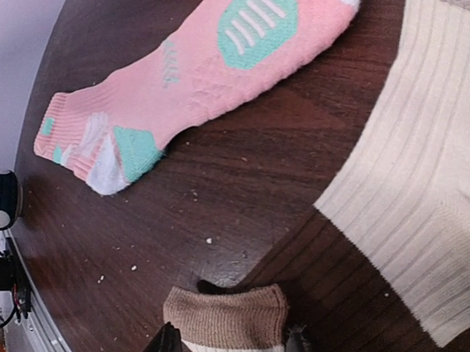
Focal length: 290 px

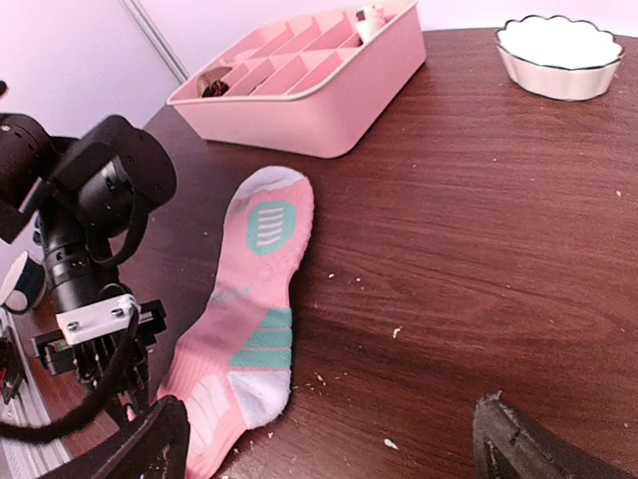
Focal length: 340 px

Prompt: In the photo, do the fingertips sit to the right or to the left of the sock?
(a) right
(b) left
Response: a

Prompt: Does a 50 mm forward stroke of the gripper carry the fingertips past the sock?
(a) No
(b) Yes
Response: a

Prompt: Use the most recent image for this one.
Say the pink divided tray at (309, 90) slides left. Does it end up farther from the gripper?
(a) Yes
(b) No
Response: a

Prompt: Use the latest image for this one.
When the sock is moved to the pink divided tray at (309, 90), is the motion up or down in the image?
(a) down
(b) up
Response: b

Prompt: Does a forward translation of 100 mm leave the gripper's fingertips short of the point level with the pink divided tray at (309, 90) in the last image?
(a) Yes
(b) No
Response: a

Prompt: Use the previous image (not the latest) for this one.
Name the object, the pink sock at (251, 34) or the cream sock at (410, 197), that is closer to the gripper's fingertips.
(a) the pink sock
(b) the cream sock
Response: b

